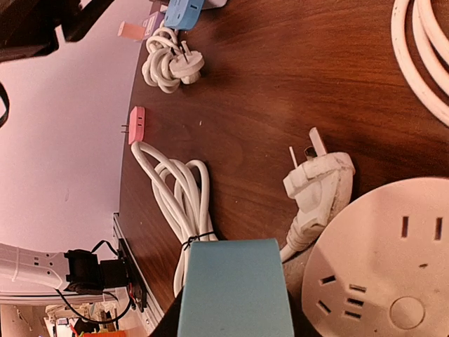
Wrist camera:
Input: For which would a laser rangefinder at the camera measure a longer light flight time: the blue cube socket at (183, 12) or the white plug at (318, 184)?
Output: The blue cube socket.
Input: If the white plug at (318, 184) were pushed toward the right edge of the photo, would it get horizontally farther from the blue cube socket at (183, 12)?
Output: Yes.
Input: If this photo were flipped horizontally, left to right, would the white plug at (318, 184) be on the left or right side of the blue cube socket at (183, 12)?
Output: Left.
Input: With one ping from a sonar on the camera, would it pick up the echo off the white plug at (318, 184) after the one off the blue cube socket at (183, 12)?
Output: No.
